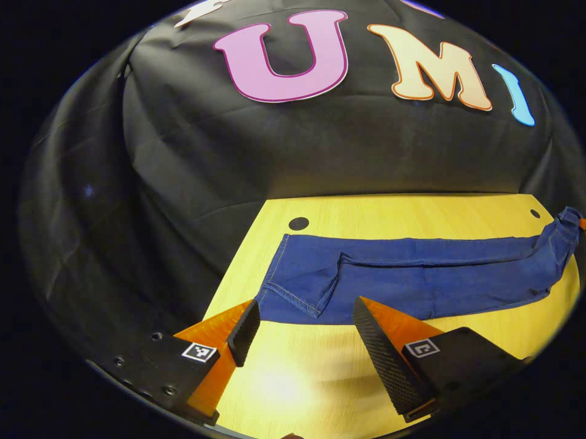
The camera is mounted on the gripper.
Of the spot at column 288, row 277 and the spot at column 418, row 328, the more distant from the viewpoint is the spot at column 288, row 277.
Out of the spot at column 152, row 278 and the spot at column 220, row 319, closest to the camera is the spot at column 220, row 319.
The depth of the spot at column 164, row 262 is 61.7cm.
